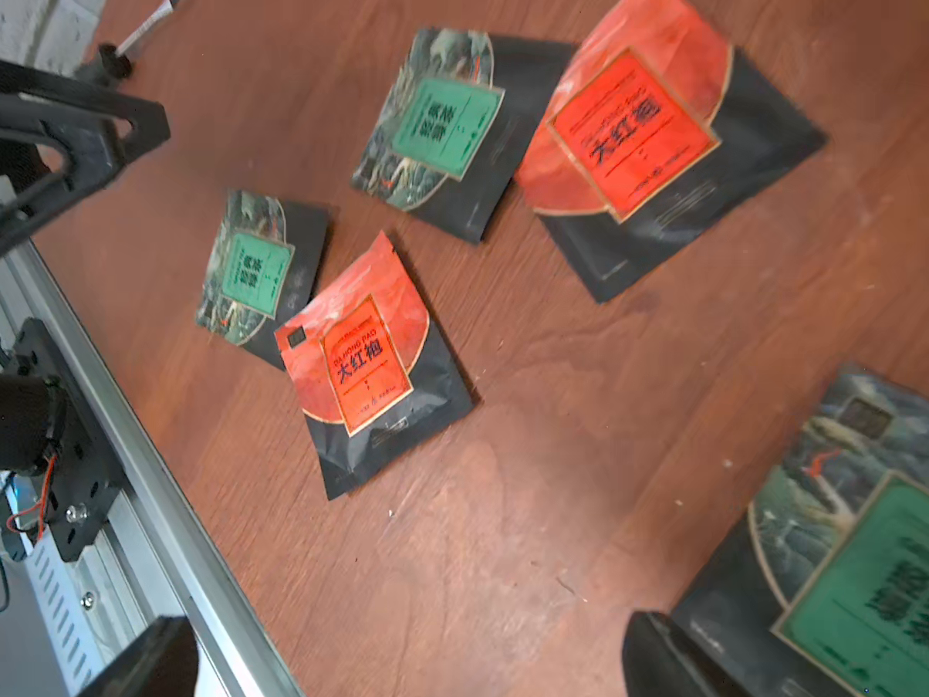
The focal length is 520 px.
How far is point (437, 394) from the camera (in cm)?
21.4
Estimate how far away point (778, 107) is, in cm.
16.3
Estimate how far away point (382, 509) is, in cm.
22.3
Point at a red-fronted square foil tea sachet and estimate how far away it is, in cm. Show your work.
Location: (670, 133)
Edges: (566, 71), (715, 222)
Size in the image = sqrt((715 - 566)^2 + (222 - 71)^2) = 212 px
Real size: about 8.0 cm
Distance = focal length * real size / size in the image = 520 * 8.0 / 212 = 19.6 cm
